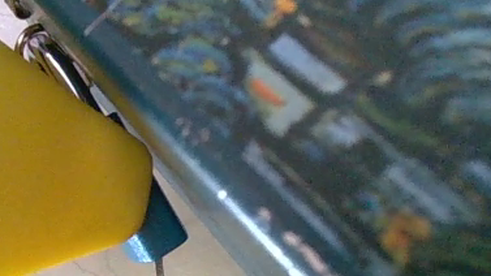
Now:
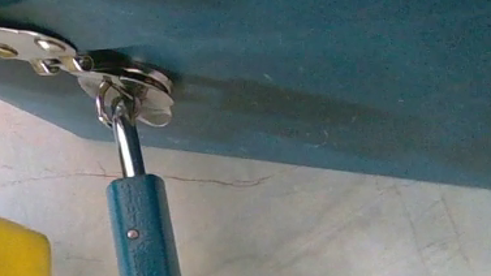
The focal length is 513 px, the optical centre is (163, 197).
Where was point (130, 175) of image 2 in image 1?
moved
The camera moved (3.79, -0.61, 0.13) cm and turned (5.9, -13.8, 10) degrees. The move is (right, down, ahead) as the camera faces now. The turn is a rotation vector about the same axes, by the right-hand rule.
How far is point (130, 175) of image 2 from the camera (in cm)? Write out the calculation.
In image 1: it moved, so can't triangulate
Estimated depth ≈ 8.9 cm
